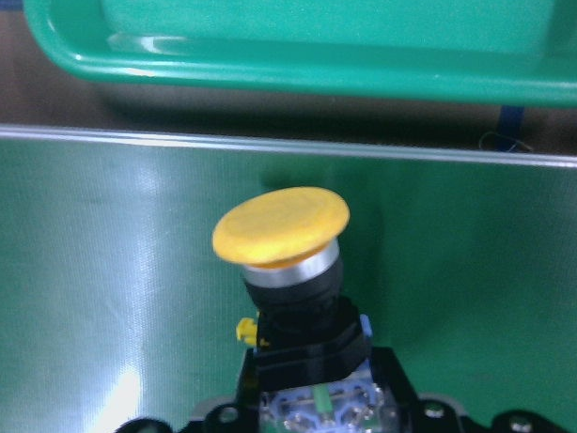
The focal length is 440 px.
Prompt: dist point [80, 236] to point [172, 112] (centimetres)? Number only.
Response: 7.8

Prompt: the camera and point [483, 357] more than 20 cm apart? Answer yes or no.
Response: no

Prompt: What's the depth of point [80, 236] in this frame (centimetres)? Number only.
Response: 16.3

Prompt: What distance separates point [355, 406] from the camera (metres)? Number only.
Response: 0.116

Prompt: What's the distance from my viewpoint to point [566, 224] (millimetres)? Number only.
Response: 149

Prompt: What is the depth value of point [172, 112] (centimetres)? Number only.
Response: 21.1

